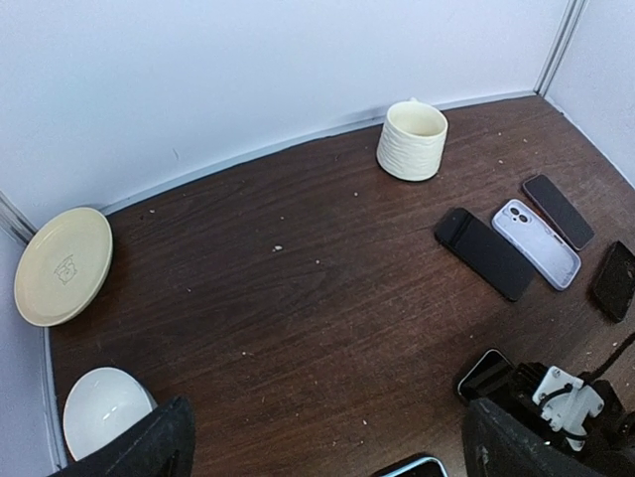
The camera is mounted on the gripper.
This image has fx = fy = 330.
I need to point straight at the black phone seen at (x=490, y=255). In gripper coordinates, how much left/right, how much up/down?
0.218 m to the right, 0.093 m down
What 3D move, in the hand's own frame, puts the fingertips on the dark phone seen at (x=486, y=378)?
0.178 m to the right, 0.181 m down, 0.179 m forward
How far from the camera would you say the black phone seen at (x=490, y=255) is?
0.417 m
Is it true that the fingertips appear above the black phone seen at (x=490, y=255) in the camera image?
no
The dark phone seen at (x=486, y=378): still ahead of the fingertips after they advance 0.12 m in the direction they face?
yes
